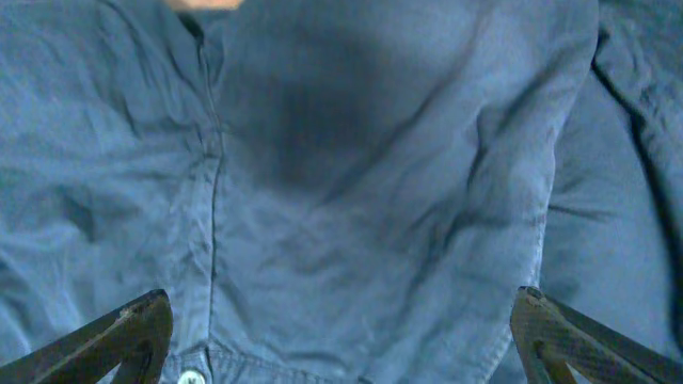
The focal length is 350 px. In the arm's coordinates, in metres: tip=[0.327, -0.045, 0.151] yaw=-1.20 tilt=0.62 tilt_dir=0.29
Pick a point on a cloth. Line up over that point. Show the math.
Cloth: at (352, 192)
Going straight down, the gripper lands at: (326, 280)
Gap right in the image ~ 0.019 m
Gap up in the image ~ 0.066 m
Image right, in the arm's axes = (cos(yaw), sin(yaw)) = (cos(-1.20), sin(-1.20)) = (0.362, -0.932)
Image up, in the arm's axes = (-sin(yaw), cos(yaw)) = (0.932, 0.362)
Move = gap right * image right + gap up * image up = 0.019 * (0.362, -0.932) + 0.066 * (0.932, 0.362) = (0.068, 0.006) m
Target = tip + move = (0.327, -0.045) + (0.068, 0.006) = (0.395, -0.039) m
Distance to move = sqrt(0.068**2 + 0.006**2) = 0.068 m
Lined up before the move (within 0.02 m)? 0.068 >= 0.02, so no
